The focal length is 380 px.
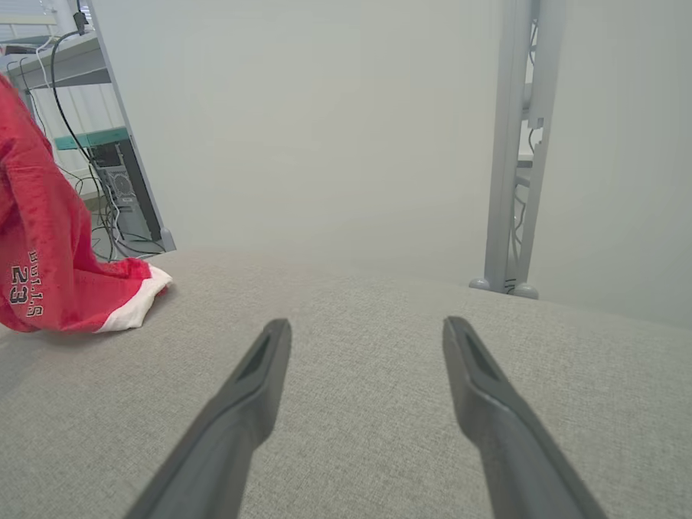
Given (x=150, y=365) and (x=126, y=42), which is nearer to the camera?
(x=150, y=365)

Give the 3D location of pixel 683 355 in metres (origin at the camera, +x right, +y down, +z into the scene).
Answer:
(0.240, 0.068, 0.249)

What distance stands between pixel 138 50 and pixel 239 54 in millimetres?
332

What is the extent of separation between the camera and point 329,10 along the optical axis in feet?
2.091

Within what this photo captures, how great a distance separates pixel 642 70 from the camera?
44.8cm

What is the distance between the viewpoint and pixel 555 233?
571mm

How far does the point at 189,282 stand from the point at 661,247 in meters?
0.618

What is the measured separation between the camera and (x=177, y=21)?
32.51 inches

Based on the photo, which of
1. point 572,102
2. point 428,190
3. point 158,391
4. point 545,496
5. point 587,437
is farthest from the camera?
point 428,190

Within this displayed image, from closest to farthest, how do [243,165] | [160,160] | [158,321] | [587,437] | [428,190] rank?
[587,437]
[158,321]
[428,190]
[243,165]
[160,160]

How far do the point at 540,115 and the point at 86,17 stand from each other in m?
1.394

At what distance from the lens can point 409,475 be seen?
0.591 feet

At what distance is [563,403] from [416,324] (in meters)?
0.127

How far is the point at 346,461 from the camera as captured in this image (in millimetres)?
192

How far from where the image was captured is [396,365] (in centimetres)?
26.2

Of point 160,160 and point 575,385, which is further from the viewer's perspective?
point 160,160

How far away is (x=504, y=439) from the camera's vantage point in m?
0.065

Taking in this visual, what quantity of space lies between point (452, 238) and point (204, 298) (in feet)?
1.426

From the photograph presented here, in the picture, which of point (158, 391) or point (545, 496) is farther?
point (158, 391)

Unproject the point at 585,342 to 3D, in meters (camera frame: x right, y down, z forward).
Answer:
(0.180, 0.062, 0.272)

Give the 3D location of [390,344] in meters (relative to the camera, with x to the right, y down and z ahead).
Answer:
(0.033, 0.066, 0.287)

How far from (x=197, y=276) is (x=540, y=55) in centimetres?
52.5

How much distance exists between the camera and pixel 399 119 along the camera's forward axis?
640 mm
